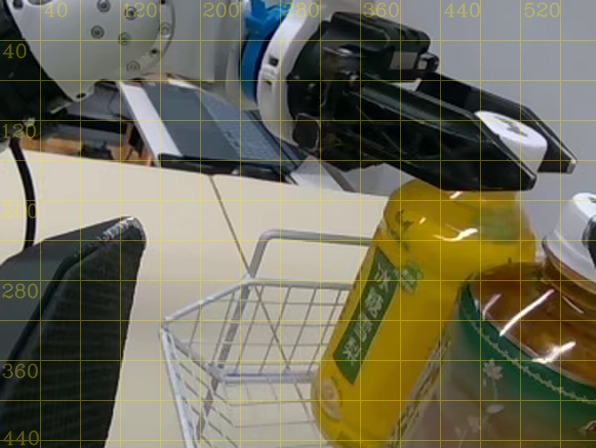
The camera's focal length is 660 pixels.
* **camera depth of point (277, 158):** 107.3 cm
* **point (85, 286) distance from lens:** 7.9 cm
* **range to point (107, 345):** 8.7 cm
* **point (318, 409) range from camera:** 32.9 cm
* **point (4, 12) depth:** 29.4 cm
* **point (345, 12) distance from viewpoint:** 29.1 cm
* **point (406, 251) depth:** 26.4 cm
